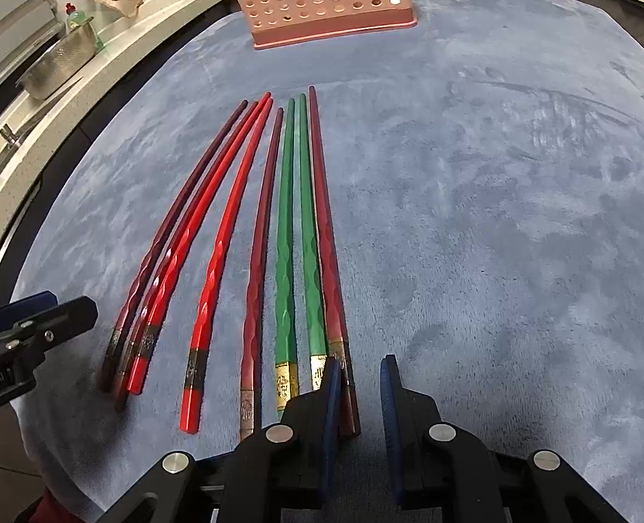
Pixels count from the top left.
### how far away is the spot at (124, 350) from the camera in this shot
17 cm

### Which is farther from the spot the photo was taken from, the spot at (581, 68) or the spot at (119, 143)?
the spot at (119, 143)

### I want to know how far the spot at (581, 68) is from the spot at (124, 350).
40 cm

### Depth of the spot at (408, 386) from the viewer?
12 cm

### How far into the scene is the spot at (467, 281), counting from the camera?
13 cm

### The spot at (119, 143) and the spot at (467, 281): distance?
38 cm

### From the camera, how far is the spot at (235, 438)?
13 cm

